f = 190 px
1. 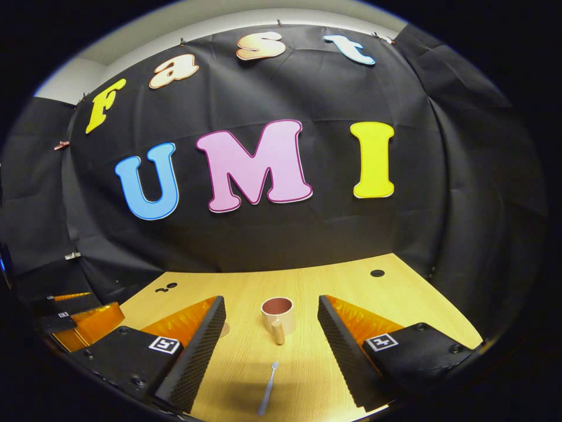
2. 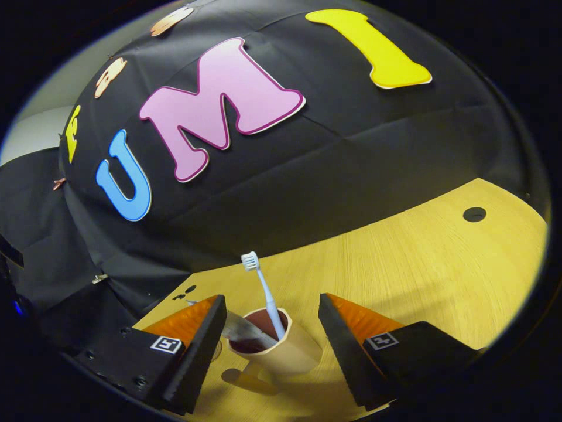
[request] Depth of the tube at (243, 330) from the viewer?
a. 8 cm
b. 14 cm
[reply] b
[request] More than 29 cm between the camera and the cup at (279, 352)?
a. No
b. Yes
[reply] a
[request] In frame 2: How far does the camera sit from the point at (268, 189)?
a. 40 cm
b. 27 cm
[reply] a
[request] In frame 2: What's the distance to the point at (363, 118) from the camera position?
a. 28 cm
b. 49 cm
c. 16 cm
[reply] a
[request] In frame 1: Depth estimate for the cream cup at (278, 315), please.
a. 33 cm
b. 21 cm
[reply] a
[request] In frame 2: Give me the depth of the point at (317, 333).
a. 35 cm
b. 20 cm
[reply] b
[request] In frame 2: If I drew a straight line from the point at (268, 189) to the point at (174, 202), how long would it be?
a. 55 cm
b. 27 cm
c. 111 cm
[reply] b
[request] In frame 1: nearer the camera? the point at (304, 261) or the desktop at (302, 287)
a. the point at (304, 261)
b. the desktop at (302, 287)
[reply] b
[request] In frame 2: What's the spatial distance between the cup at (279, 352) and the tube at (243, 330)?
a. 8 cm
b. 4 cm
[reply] b
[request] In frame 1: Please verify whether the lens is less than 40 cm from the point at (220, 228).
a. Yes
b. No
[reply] b
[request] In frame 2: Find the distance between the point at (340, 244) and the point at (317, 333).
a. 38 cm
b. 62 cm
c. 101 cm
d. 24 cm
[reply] d
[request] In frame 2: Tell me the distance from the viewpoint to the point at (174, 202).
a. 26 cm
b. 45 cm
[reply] b
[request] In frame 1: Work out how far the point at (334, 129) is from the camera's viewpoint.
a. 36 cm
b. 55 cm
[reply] b
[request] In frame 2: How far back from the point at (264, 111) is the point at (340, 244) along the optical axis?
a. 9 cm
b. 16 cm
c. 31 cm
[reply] a
